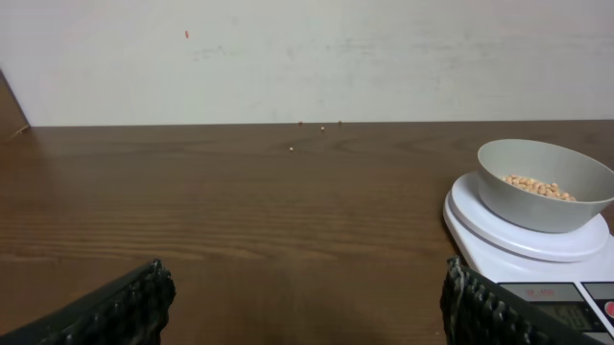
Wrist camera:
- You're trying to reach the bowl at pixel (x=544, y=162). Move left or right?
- It's right for the bowl at pixel (x=544, y=162).
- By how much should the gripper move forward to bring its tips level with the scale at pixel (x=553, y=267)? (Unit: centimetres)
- That'd be 13.6 cm.
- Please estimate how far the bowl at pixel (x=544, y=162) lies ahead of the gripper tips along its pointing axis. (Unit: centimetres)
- Approximately 24.1 cm.
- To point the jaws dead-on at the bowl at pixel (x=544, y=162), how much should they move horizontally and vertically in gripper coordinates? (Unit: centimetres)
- The gripper should go 26.0 cm right and 6.7 cm down.
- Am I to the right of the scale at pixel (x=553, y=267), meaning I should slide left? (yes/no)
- No.
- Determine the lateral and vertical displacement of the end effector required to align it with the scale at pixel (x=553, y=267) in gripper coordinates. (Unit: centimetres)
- Shift 21.5 cm right and 12.2 cm down.
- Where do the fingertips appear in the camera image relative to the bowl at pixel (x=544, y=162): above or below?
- In the camera image, the fingertips are below the bowl at pixel (x=544, y=162).
